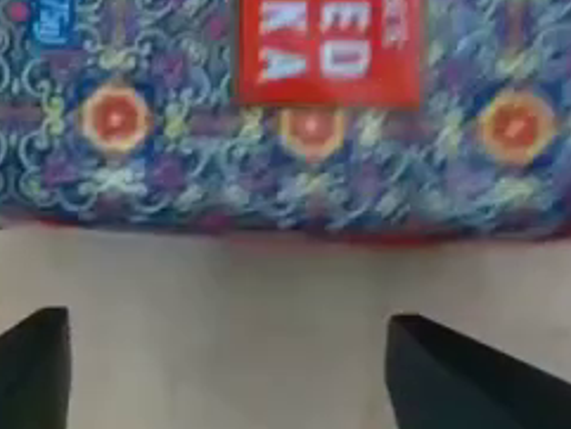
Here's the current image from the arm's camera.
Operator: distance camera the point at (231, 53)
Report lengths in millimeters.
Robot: about 87 millimetres
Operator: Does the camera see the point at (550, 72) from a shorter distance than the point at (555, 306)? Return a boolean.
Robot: true
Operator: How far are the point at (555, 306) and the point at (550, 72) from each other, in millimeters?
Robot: about 56 millimetres
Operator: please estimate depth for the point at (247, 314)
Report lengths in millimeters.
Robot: about 127 millimetres
